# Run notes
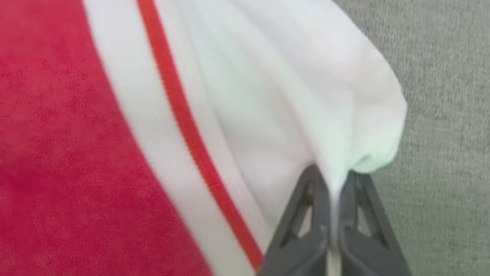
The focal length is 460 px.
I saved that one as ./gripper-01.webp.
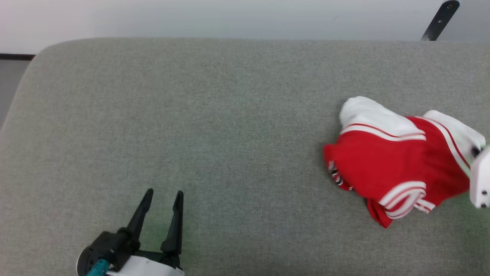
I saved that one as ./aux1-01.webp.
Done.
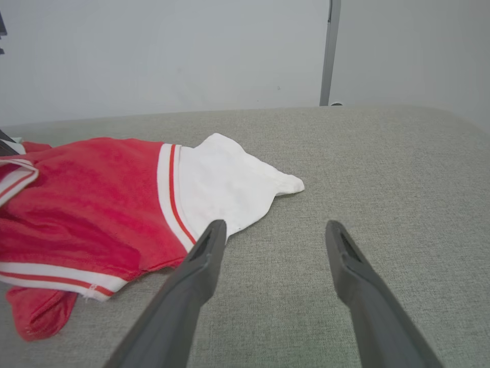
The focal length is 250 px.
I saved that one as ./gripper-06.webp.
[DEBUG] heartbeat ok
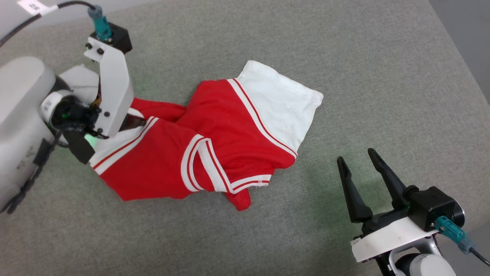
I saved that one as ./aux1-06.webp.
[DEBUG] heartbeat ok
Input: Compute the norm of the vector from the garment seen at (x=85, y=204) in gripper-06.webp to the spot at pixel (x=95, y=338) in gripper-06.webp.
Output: ~9.0 cm
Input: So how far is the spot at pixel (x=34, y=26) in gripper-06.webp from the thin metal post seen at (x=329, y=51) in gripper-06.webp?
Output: About 60.1 cm apart.
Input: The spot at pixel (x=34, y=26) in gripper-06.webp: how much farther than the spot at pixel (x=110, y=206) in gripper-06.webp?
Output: I'd say 30.6 cm.
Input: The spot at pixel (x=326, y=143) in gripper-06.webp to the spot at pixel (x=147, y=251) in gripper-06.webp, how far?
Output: 22.9 cm or so.
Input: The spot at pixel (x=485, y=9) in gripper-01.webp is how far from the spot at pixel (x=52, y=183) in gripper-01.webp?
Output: About 17.7 cm.
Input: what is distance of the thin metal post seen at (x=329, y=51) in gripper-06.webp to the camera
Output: Depth: 55.6 cm.
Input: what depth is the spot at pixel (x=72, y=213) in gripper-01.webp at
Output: 13.9 cm from the camera.
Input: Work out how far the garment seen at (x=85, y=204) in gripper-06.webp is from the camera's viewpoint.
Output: It's 19.2 cm away.
